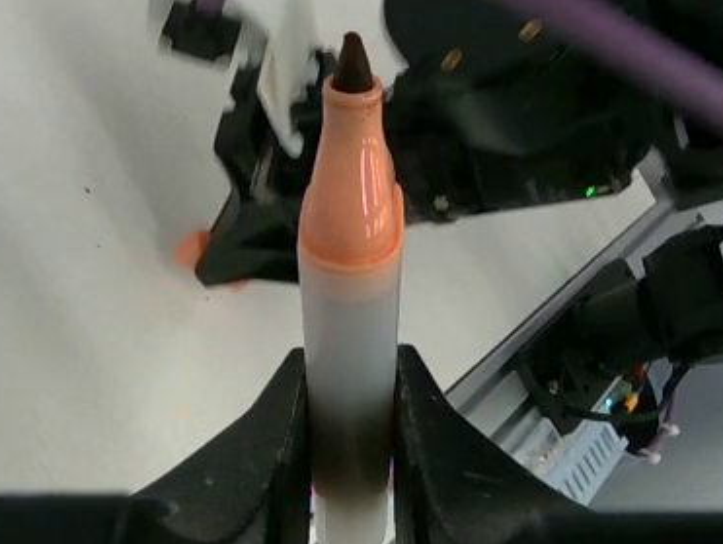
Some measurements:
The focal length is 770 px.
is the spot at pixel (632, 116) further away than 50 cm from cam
no

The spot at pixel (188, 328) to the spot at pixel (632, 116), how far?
Estimated: 25.5 cm.

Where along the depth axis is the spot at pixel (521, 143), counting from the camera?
22.4 cm, roughly.

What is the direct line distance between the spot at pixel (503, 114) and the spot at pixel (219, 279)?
Around 20.4 cm.

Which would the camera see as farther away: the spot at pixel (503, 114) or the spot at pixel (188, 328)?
I'd go with the spot at pixel (188, 328).

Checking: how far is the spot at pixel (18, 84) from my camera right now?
Maybe 39.0 cm.

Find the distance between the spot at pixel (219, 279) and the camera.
37.8 cm from the camera.

